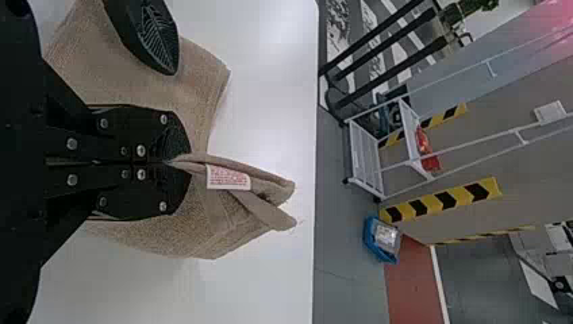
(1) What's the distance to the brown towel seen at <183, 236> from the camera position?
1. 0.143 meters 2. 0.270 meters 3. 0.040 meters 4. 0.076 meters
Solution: 2
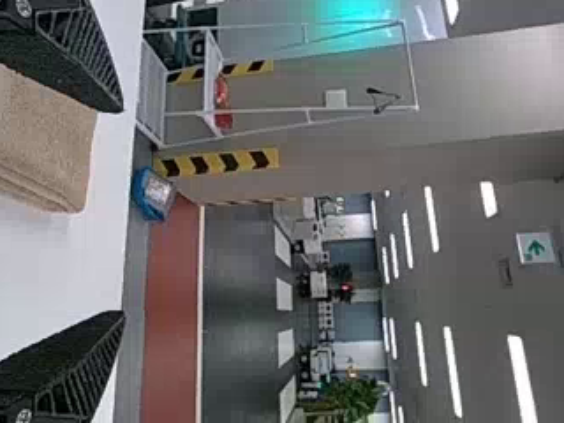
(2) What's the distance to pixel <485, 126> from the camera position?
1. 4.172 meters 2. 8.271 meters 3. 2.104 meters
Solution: 3
